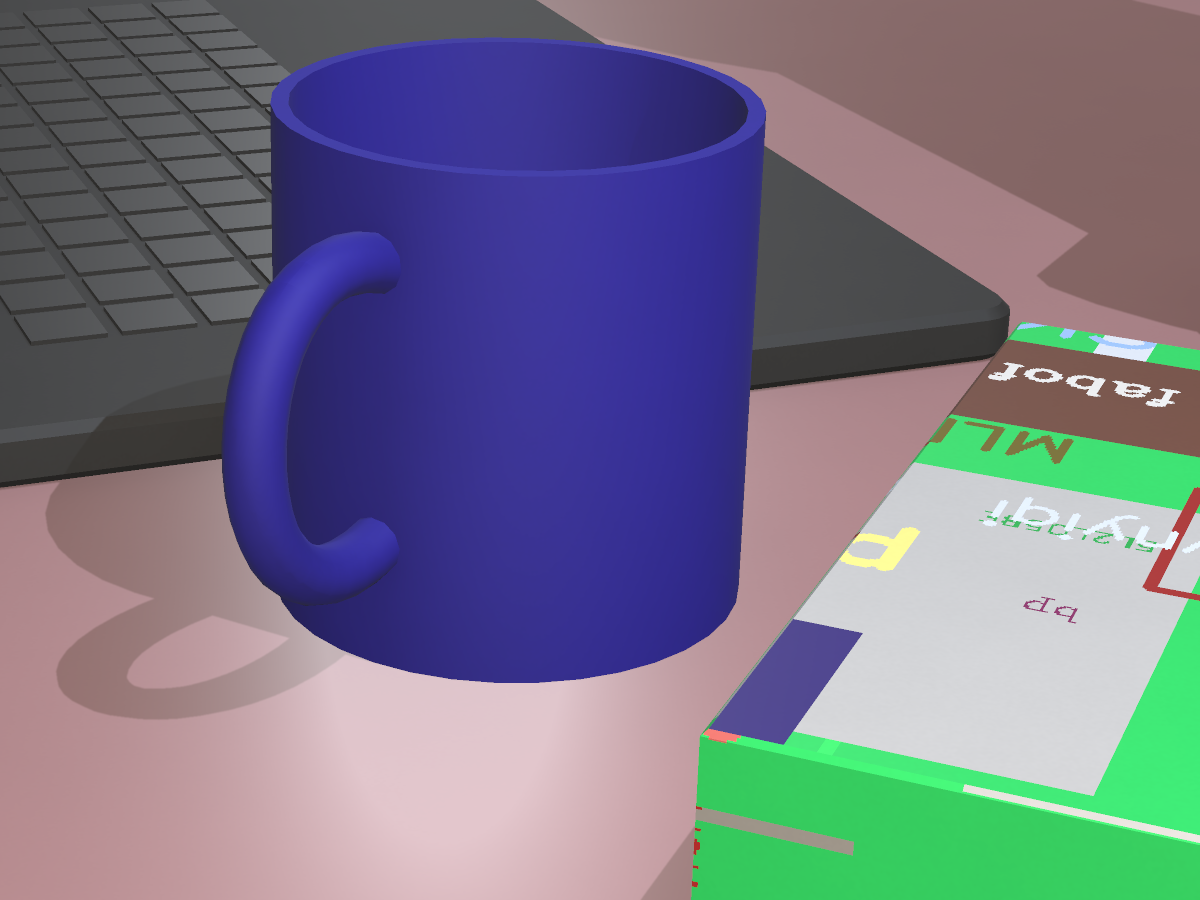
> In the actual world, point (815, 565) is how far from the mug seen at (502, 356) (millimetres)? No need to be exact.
96
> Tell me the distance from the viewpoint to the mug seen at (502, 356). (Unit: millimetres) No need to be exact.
457
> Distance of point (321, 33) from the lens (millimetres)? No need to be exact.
818
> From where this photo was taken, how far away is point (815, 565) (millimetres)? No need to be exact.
527
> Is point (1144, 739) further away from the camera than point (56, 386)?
no
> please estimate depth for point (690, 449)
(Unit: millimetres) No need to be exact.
478
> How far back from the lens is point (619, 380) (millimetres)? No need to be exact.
463
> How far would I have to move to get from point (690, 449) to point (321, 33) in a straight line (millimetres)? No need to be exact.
373
